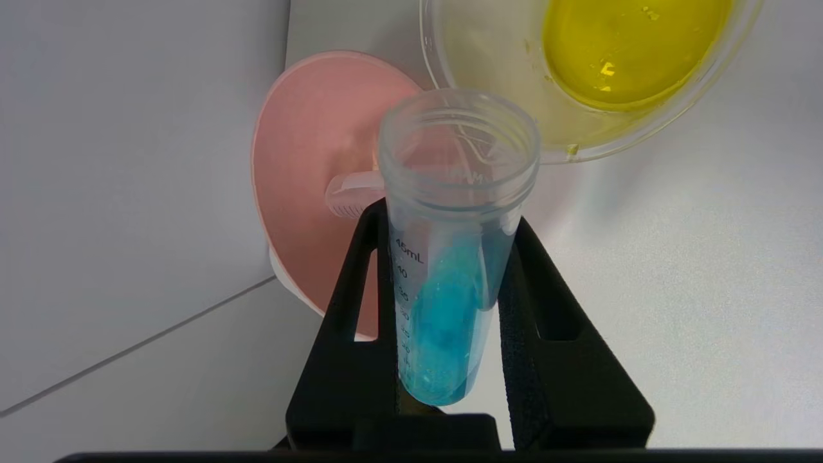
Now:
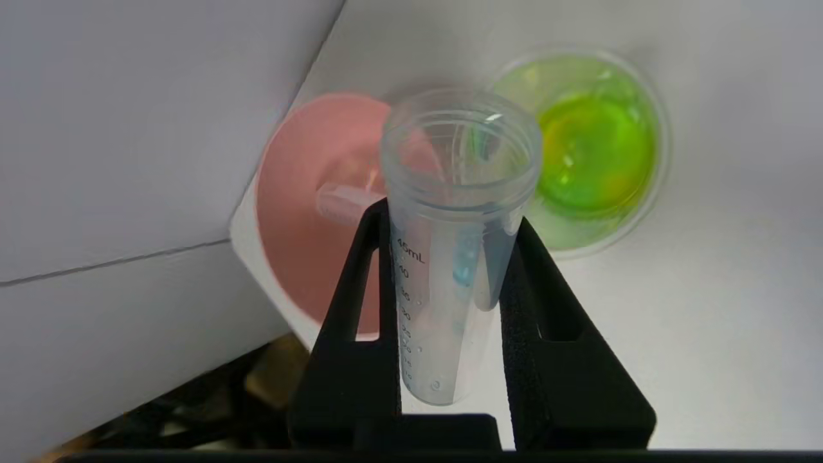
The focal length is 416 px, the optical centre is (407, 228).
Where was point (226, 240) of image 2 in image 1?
[273, 277]
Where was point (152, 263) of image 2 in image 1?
[198, 317]
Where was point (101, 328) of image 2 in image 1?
[173, 395]
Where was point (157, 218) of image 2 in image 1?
[183, 269]
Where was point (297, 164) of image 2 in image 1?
[294, 164]
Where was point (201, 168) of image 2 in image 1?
[210, 204]
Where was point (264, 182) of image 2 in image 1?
[263, 194]
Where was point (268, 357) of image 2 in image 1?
hidden
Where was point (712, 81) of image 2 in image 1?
out of view
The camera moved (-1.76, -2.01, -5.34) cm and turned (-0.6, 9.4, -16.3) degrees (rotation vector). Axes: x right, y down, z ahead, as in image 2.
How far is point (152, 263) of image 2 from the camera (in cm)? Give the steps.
Same point in image 1: (198, 317)
Lens distortion: small
With the camera's turn undone = (198, 317) rotated by (0.6, -9.4, 16.3) degrees = (86, 243)
Parallax in x = 86 - 152 = -66 px
Pixels from centre = 86 - 407 = -321 px
Depth = (focal length * move right - pixels from centre * move ahead) / parallax = (416 * (-1.76) - (-321) * (-5.34)) / (-66) = (-732.16 - 1714.14) / (-66) = -2446.3 / (-66) = 37.1 cm
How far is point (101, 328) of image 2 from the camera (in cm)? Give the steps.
Same point in image 1: (173, 395)
Lens distortion: small
With the camera's turn undone = (173, 395) rotated by (0.6, -9.4, 16.3) degrees = (31, 319)
Parallax in x = 31 - 101 = -70 px
Pixels from centre = 31 - 407 = -376 px
Depth = (focal length * move right - pixels from centre * move ahead) / parallax = (416 * (-1.76) - (-376) * (-5.34)) / (-70) = (-732.16 - 2007.84) / (-70) = -2740 / (-70) = 39.1 cm
